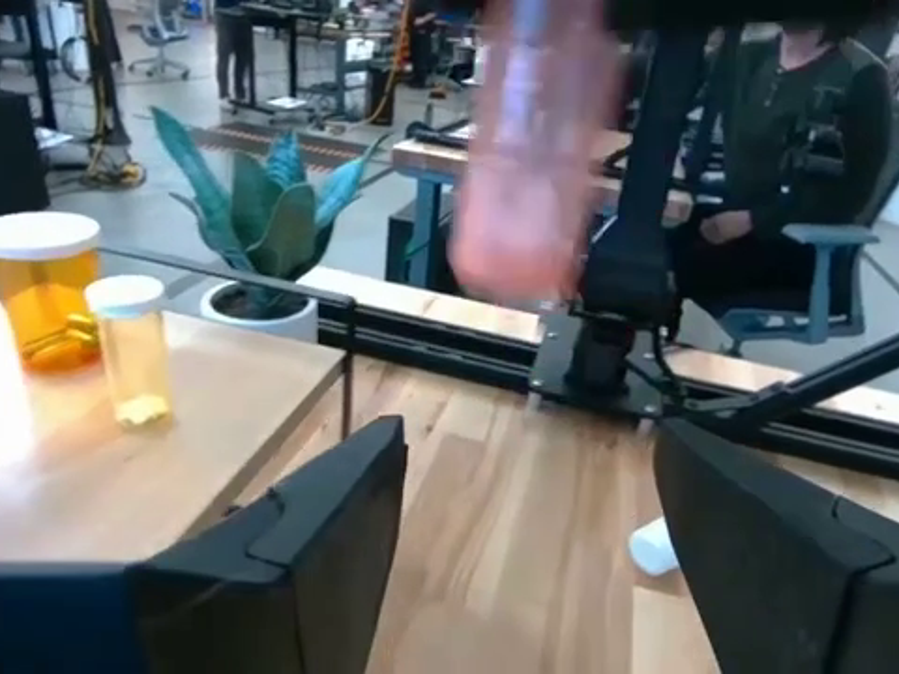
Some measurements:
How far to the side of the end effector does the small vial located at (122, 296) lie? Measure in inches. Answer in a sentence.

My estimate is 6.1 inches to the left.

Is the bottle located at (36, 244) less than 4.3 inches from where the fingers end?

Nope

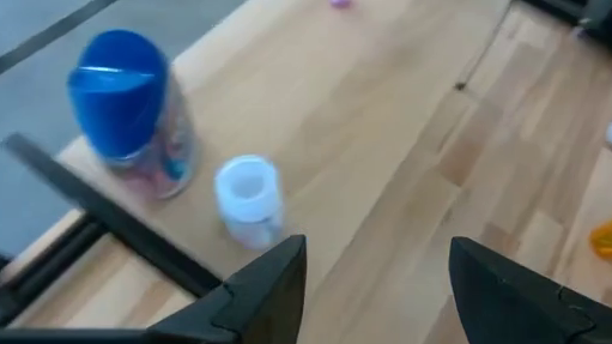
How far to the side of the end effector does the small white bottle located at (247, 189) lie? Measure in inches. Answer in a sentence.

My estimate is 2.5 inches to the left.

